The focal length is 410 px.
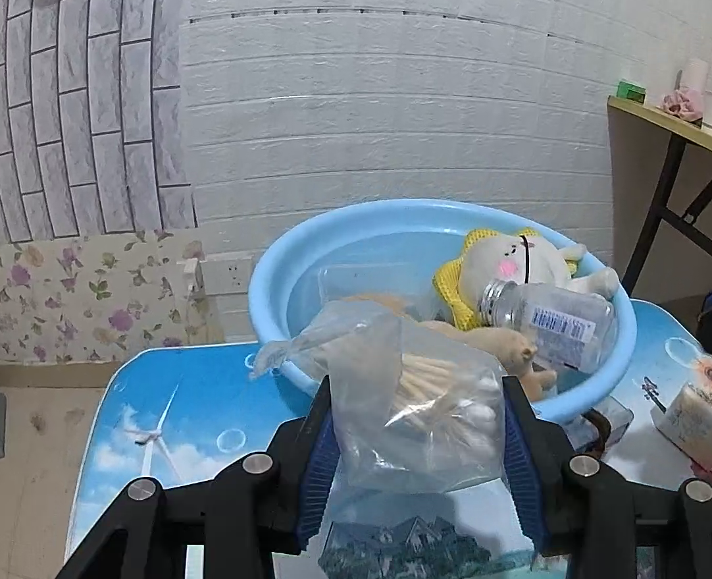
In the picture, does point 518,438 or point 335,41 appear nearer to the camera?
point 518,438

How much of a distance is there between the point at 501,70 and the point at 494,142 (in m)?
0.154

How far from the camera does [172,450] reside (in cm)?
25.1

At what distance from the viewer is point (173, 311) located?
88.4cm

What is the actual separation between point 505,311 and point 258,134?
61.8cm

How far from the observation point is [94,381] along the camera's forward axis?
94.8 centimetres

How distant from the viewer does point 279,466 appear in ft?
0.268

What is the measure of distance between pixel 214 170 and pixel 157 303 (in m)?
0.350

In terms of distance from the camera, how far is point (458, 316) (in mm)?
272

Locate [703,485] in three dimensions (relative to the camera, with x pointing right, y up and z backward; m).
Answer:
(0.070, -0.043, -0.053)

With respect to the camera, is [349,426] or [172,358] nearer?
[349,426]

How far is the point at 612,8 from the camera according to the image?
1.896 ft

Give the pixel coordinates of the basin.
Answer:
(283,302)

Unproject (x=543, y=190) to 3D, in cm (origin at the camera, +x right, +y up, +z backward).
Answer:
(42.6, 22.8, -83.4)

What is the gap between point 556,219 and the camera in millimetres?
882

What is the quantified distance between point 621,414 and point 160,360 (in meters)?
0.360

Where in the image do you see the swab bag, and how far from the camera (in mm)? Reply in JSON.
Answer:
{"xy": [415, 407], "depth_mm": 106}

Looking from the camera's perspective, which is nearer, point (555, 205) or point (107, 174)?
point (107, 174)

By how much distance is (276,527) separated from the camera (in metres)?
0.068
